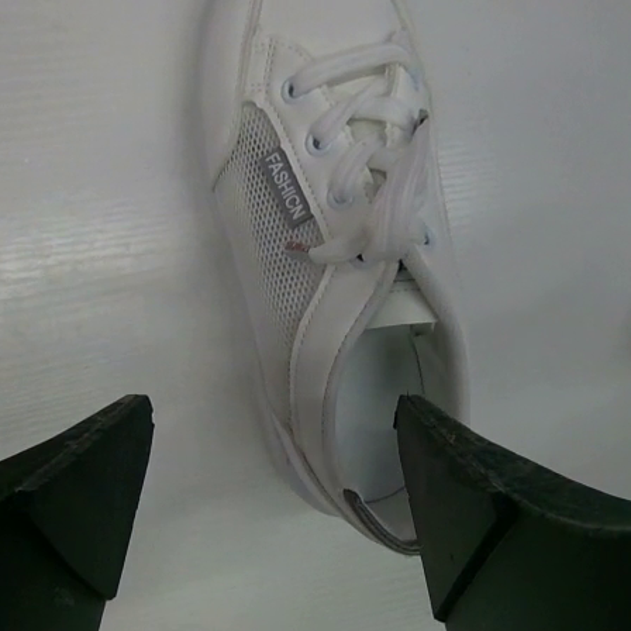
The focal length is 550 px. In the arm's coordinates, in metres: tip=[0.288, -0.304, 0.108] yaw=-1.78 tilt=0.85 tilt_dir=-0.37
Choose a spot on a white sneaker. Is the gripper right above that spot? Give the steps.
White sneaker: pixel (316, 102)
Spot straight below the gripper: (243, 370)
Gap right in the picture ≈ 0.019 m
Gap up in the picture ≈ 0.094 m
Picture right, in the arm's axes = (cos(yaw), sin(yaw)) = (cos(-1.78), sin(-1.78)) = (-0.208, -0.978)
Picture up, in the arm's axes = (-sin(yaw), cos(yaw)) = (0.978, -0.208)
Move = gap right × picture right + gap up × picture up = 0.019 × (-0.208, -0.978) + 0.094 × (0.978, -0.208) = (0.088, -0.038) m
Goal = tip + move = (0.288, -0.304) + (0.088, -0.038) = (0.376, -0.342) m
Length of the move = √(0.088² + (-0.038)²) = 0.096 m
Lined up (within 0.02 m)? 0.096 ≥ 0.02, so no
